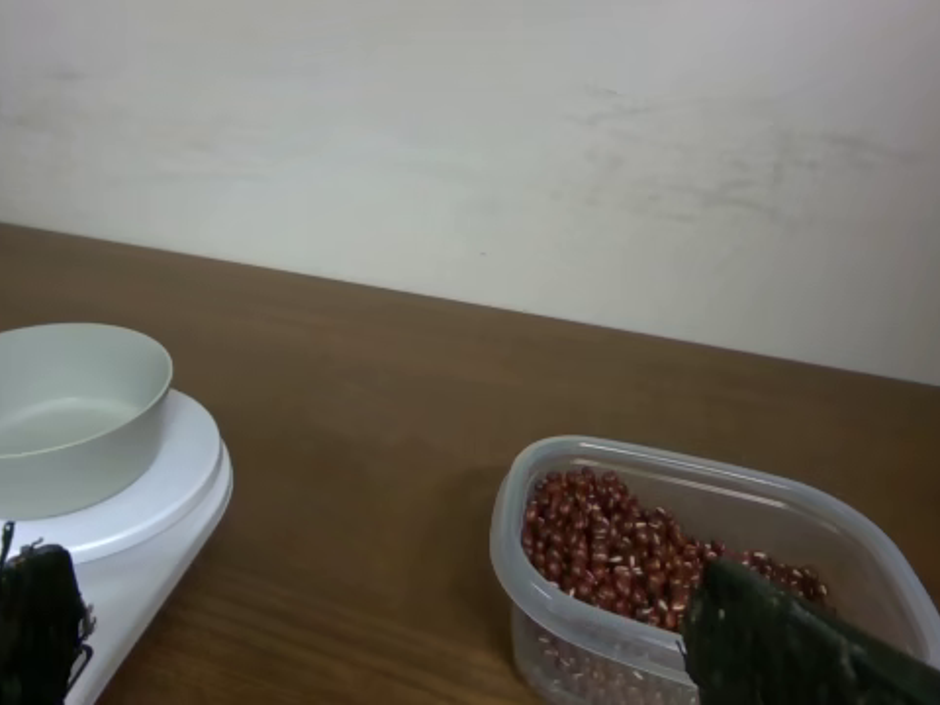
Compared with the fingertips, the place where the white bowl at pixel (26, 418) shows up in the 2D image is higher.
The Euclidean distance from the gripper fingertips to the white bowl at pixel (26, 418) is 12.7 inches.
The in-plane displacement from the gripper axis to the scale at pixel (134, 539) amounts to 4.7 inches left and 5.0 inches down.
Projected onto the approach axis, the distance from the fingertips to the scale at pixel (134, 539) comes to 6.1 inches.
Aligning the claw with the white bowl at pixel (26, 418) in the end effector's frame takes 8.0 inches left and 4.2 inches down.
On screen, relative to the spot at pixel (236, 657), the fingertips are higher.
